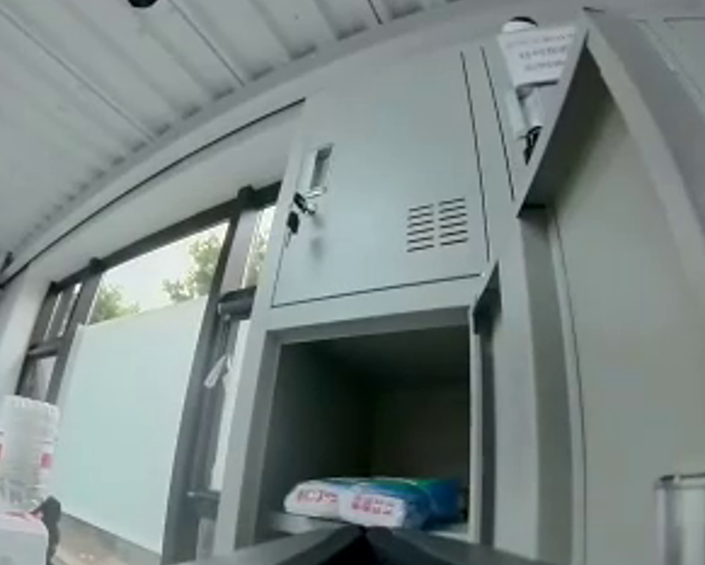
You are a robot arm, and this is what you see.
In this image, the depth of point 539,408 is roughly 15 centimeters.
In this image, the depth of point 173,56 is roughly 160 centimeters.
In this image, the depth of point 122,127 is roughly 195 centimeters.
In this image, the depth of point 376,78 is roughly 58 centimeters.
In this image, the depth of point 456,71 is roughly 50 centimeters.
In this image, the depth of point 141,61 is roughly 160 centimeters.
